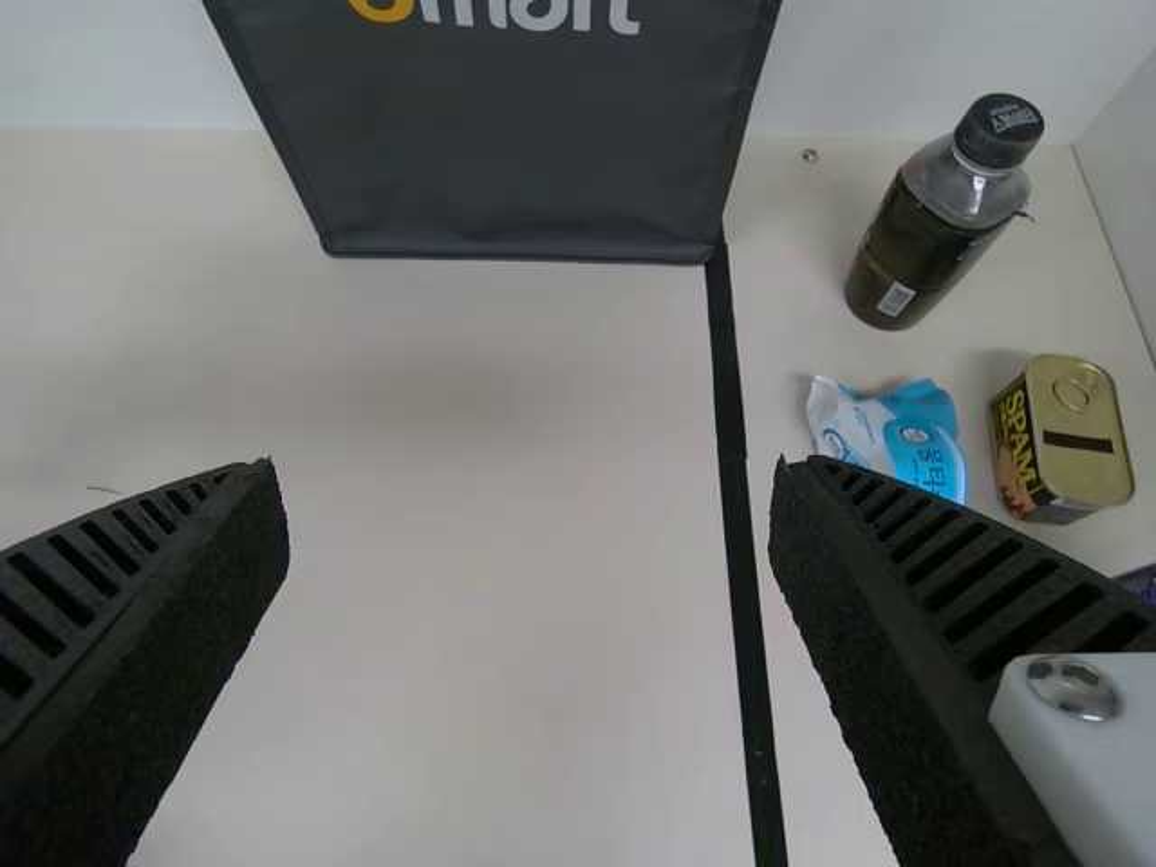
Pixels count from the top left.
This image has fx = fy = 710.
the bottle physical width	7.6 cm
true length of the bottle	17.0 cm
